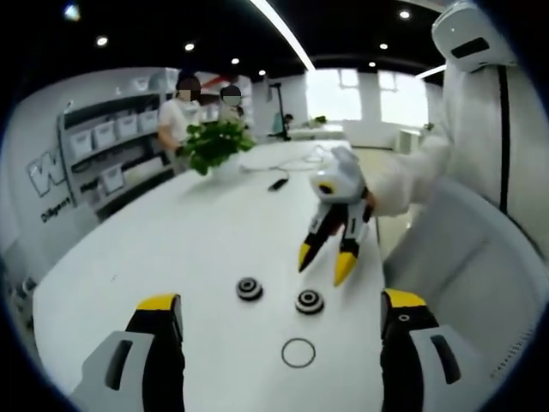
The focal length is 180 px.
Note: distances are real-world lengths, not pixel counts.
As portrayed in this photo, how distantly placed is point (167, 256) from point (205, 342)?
26.1 cm

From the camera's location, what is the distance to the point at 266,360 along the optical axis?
0.175m

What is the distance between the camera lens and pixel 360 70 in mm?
3609

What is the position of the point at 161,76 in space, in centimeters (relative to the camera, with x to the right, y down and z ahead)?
(-159.6, -182.8, 158.2)

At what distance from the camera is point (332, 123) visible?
4.629 metres

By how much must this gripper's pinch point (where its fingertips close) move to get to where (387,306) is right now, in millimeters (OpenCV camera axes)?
(58, -4, -36)

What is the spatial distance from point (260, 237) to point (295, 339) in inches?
10.06

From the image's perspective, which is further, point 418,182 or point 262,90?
point 262,90

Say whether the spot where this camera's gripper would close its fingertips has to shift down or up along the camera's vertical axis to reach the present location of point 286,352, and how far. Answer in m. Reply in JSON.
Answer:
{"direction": "down", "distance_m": 0.126}

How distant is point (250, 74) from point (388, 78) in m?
3.985

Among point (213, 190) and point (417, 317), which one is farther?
point (213, 190)

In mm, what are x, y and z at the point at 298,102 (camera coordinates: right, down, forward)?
(562, -3150, 4618)

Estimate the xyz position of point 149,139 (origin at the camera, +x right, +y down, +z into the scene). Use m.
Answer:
(-2.013, -1.114, 2.159)

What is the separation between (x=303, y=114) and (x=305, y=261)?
532.9cm

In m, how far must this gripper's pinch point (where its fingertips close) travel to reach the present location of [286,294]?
0.176

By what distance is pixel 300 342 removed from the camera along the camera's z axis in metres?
0.196

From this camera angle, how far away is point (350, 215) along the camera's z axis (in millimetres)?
266

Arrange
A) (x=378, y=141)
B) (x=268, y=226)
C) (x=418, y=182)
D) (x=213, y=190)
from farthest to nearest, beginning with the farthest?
1. (x=378, y=141)
2. (x=213, y=190)
3. (x=268, y=226)
4. (x=418, y=182)

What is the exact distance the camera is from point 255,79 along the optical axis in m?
4.397

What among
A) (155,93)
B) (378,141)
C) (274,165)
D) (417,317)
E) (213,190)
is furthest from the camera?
(378,141)

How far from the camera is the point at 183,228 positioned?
0.495 metres

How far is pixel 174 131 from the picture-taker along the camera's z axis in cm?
124.1

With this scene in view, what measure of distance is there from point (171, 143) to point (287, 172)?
1037 mm

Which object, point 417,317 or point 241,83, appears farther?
point 241,83

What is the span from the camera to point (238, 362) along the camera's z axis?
173 mm

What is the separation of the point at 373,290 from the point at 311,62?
5.736 m

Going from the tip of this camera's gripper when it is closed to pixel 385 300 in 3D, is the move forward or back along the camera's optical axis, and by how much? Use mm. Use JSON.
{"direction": "back", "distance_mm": 29}
